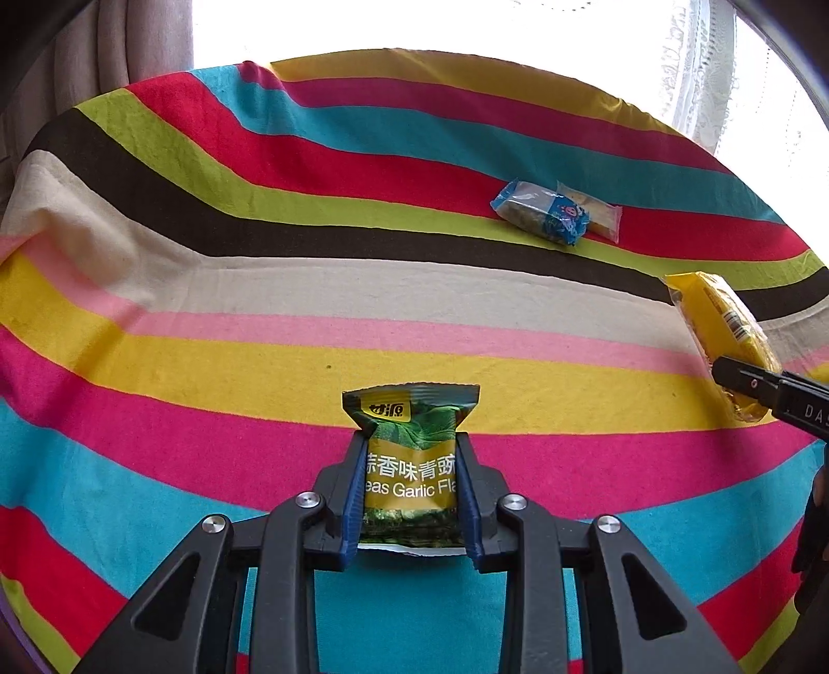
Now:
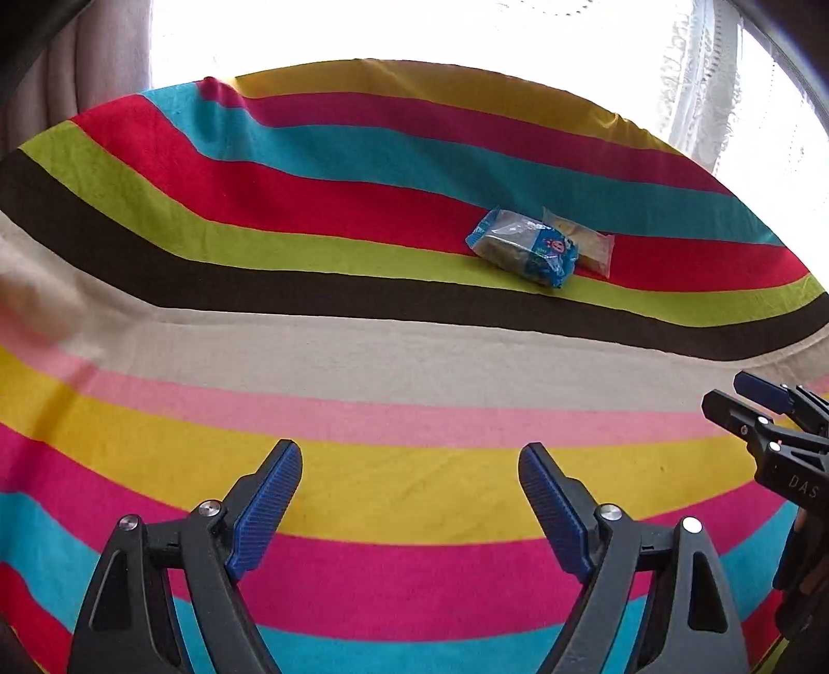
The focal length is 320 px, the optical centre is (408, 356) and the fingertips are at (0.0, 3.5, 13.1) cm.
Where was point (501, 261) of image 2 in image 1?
[521, 223]
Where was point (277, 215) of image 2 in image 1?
[319, 181]
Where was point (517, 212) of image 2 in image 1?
[534, 183]
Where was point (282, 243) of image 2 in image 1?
[325, 205]
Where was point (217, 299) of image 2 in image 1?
[268, 248]
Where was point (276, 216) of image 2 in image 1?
[318, 182]
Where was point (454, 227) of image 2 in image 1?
[479, 194]
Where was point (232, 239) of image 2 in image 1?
[278, 201]
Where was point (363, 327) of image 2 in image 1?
[406, 267]
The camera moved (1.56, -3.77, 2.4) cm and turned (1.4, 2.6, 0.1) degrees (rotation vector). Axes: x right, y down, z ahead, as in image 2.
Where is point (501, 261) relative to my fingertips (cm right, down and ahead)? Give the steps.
Same point in image 1: (521, 223)
Lens distortion: too large to triangulate
Depth ≈ 23.8 cm
Right of the camera ≈ 7.3 cm
Down from the camera ≈ -7.5 cm
Offset = (right, down, depth) − fingertips = (7.3, -7.5, 23.8) − (0.0, 3.5, 13.1) = (7.3, -11.0, 10.7) cm
Between the fingers? no
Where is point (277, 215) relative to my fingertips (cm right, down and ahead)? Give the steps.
Same point in image 1: (319, 181)
Lens distortion: too large to triangulate
Depth ≈ 23.6 cm
Right of the camera ≈ -11.1 cm
Down from the camera ≈ -12.0 cm
Offset = (right, down, depth) − fingertips = (-11.1, -12.0, 23.6) − (0.0, 3.5, 13.1) = (-11.1, -15.5, 10.5) cm
Between the fingers? no
